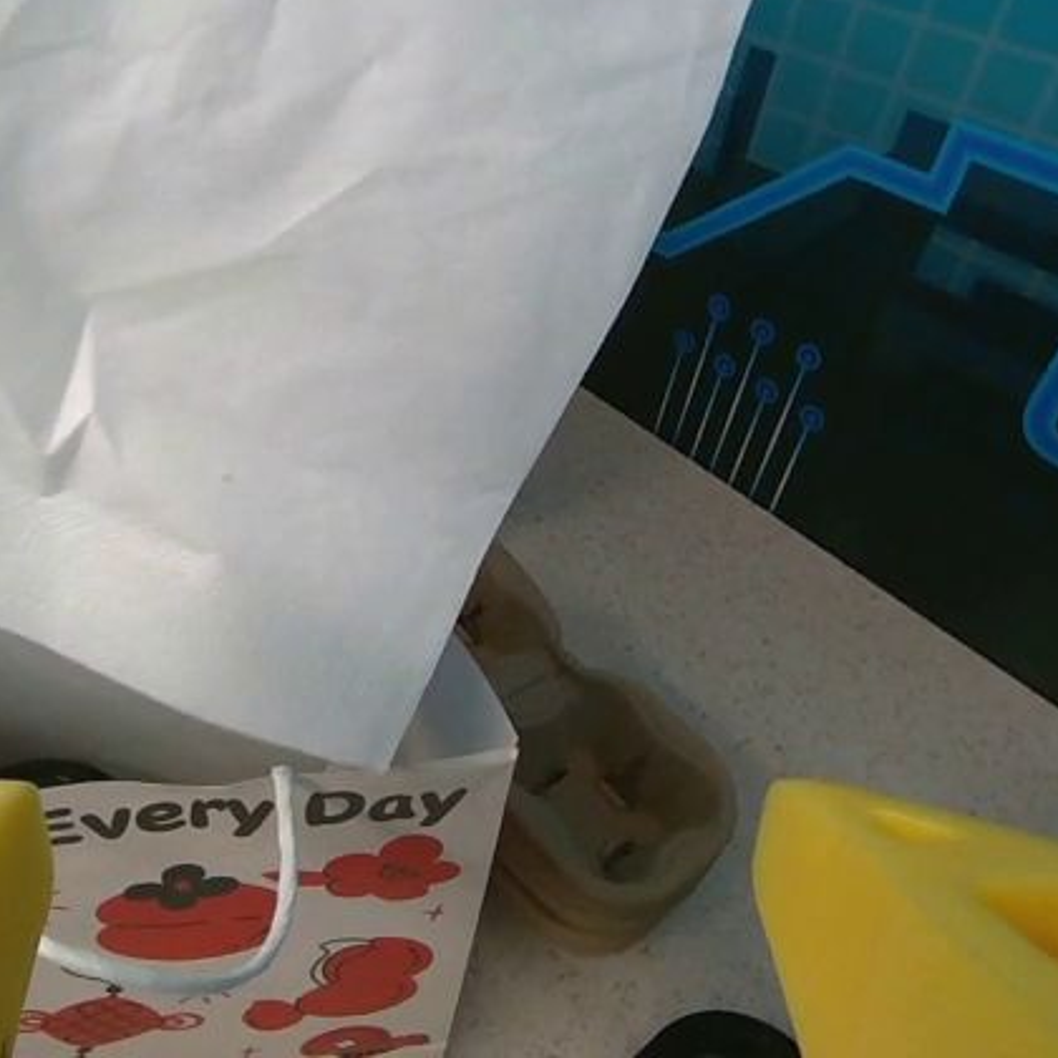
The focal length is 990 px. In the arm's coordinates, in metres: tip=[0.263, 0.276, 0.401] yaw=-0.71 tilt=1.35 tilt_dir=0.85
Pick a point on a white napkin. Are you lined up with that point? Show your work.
White napkin: at (112, 245)
Going straight down, the gripper lands: below the picture
Error right in the picture: about -0.053 m
Error up in the picture: about 0.119 m
Picture right, in the arm's axes = (cos(yaw), sin(yaw)) = (cos(-0.71), sin(-0.71)) = (0.758, -0.652)
Picture up, in the arm's axes = (-sin(yaw), cos(yaw)) = (0.652, 0.758)
Move = error right * picture right + error up * picture up = -0.053 * (0.758, -0.652) + 0.119 * (0.652, 0.758) = (0.037, 0.125) m
Goal = tip + move = (0.263, 0.276) + (0.037, 0.125) = (0.300, 0.401) m
Distance to move = sqrt(0.037^2 + 0.125^2) = 0.130 m
Lined up (within 0.02 m)? 0.130 >= 0.02, so no
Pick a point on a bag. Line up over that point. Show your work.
Bag: at (396, 845)
Going straight down, the gripper lands: below the picture
Error right in the picture: about 0.011 m
Error up in the picture: about 0.095 m
Picture right, in the arm's axes = (cos(yaw), sin(yaw)) = (cos(-0.71), sin(-0.71)) = (0.758, -0.652)
Picture up, in the arm's axes = (-sin(yaw), cos(yaw)) = (0.652, 0.758)
Move = error right * picture right + error up * picture up = 0.011 * (0.758, -0.652) + 0.095 * (0.652, 0.758) = (0.070, 0.065) m
Goal = tip + move = (0.263, 0.276) + (0.070, 0.065) = (0.333, 0.341) m
Distance to move = sqrt(0.070^2 + 0.065^2) = 0.096 m
Lined up before moving (within 0.02 m)? 0.096 >= 0.02, so no
